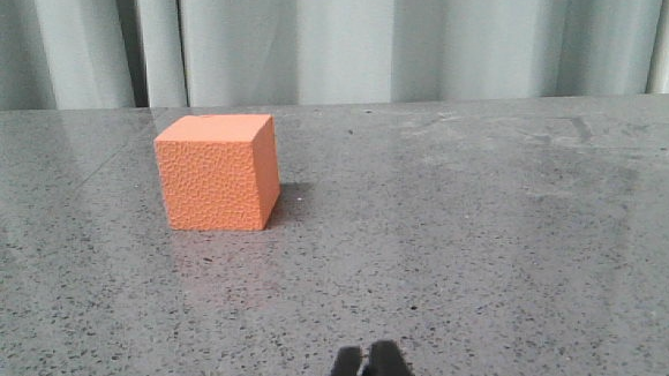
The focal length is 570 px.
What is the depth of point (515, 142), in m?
0.511
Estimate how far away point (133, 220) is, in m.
0.377
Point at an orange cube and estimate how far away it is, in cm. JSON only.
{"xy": [217, 172], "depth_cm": 34.5}
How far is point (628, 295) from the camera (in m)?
0.288
